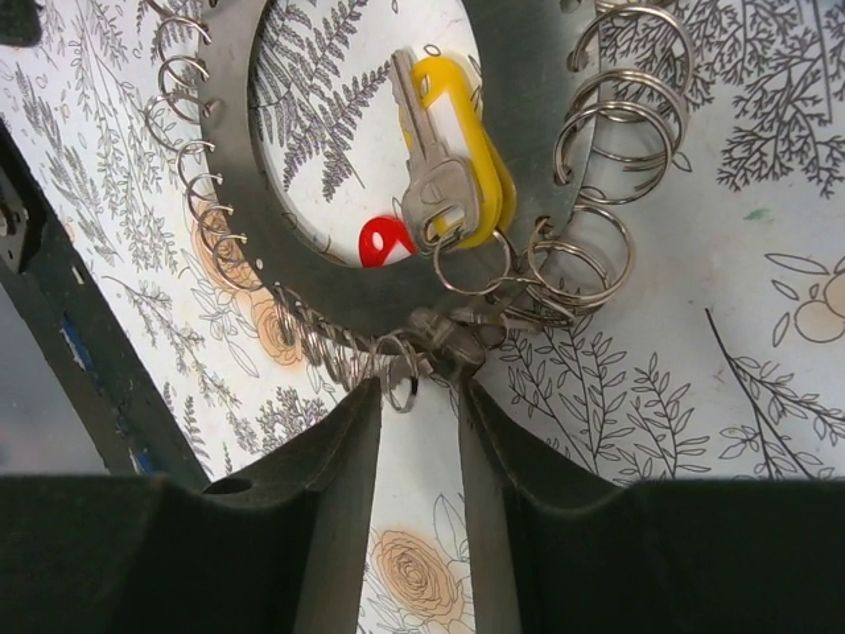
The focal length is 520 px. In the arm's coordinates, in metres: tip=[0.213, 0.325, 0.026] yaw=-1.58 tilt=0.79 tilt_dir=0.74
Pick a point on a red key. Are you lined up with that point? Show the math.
Red key: at (388, 227)
Spot straight below the gripper: (434, 379)
Error right in the picture ≈ -0.016 m
Error up in the picture ≈ 0.044 m
Picture right, in the arm's axes = (cos(yaw), sin(yaw)) = (cos(-1.58), sin(-1.58)) = (-0.009, -1.000)
Picture up, in the arm's axes = (-sin(yaw), cos(yaw)) = (1.000, -0.009)
Move = error right × picture right + error up × picture up = -0.016 × (-0.009, -1.000) + 0.044 × (1.000, -0.009) = (0.044, 0.016) m
Goal = tip + move = (0.213, 0.325) + (0.044, 0.016) = (0.257, 0.341) m
Length of the move = √(0.044² + 0.016²) = 0.047 m
Lined up (within 0.02 m)? 0.047 ≥ 0.02, so no
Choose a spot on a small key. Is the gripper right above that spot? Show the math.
Small key: at (441, 190)
Spot straight below the gripper: (434, 379)
Error right in the picture ≈ 0.007 m
Error up in the picture ≈ 0.056 m
Picture right, in the arm's axes = (cos(yaw), sin(yaw)) = (cos(-1.58), sin(-1.58)) = (-0.009, -1.000)
Picture up, in the arm's axes = (-sin(yaw), cos(yaw)) = (1.000, -0.009)
Move = error right × picture right + error up × picture up = 0.007 × (-0.009, -1.000) + 0.056 × (1.000, -0.009) = (0.056, -0.008) m
Goal = tip + move = (0.213, 0.325) + (0.056, -0.008) = (0.269, 0.317) m
Length of the move = √(0.056² + (-0.008)²) = 0.057 m
Lined up (within 0.02 m)? 0.057 ≥ 0.02, so no
